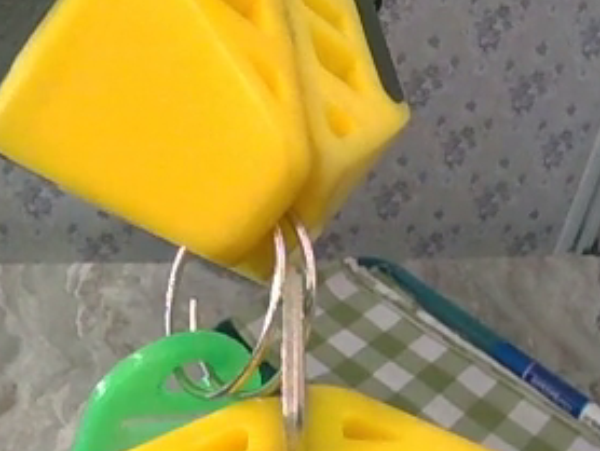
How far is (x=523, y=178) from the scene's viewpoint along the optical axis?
2.975ft

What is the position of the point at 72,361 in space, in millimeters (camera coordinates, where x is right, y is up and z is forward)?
(-173, -102, 653)

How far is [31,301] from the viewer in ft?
2.290

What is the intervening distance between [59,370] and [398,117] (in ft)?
1.875

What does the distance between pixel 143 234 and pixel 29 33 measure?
2.410 feet

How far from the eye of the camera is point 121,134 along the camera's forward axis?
0.091m

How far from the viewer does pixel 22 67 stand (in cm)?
9.2

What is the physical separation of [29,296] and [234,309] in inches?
6.71

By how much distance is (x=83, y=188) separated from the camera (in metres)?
0.093

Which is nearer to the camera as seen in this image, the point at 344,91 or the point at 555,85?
the point at 344,91

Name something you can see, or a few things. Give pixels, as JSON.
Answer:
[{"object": "flat silver strip", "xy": [290, 344]}, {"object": "keyring", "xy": [238, 285]}]

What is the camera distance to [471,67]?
810 mm

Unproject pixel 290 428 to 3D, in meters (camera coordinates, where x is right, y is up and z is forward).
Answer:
(-0.001, -0.018, 0.079)

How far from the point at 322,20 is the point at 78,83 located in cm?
4.3

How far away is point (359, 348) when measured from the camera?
0.709m

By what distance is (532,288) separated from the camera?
33.09 inches

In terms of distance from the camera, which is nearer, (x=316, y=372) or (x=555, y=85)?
(x=316, y=372)

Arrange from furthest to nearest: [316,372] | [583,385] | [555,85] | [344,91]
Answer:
[555,85]
[583,385]
[316,372]
[344,91]
